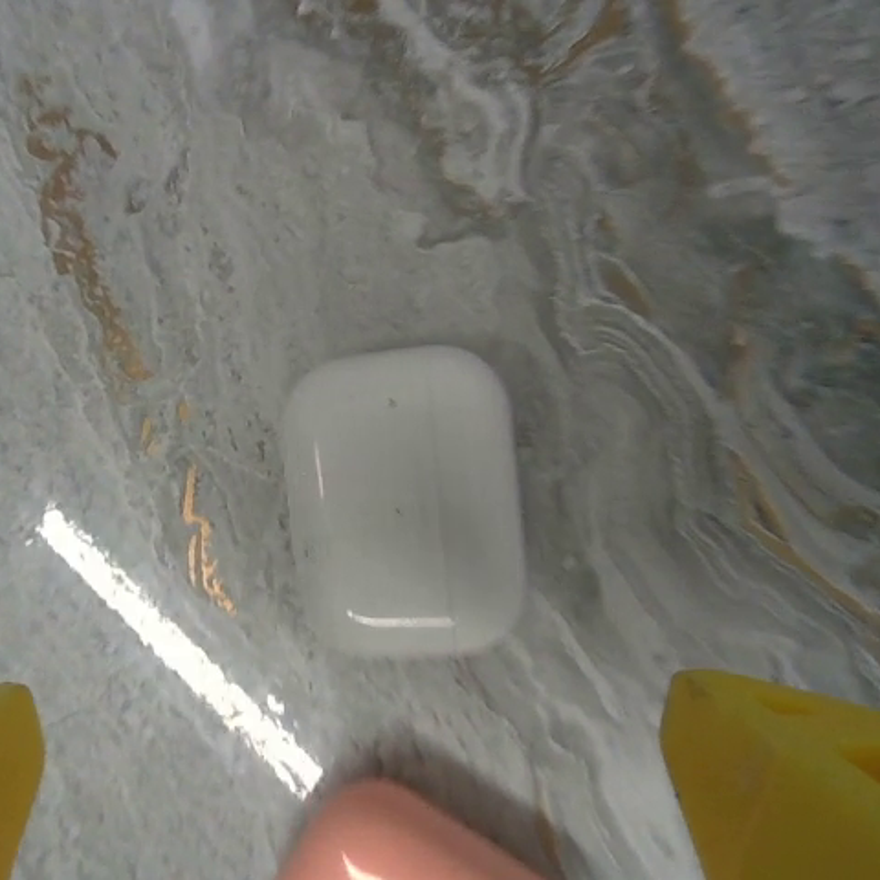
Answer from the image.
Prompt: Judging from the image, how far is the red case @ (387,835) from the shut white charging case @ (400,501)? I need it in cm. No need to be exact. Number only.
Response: 7

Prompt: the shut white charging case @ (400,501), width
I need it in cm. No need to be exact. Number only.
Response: 4

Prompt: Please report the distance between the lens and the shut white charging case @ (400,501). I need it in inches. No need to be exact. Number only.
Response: 5

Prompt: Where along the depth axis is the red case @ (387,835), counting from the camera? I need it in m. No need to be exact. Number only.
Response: 0.14

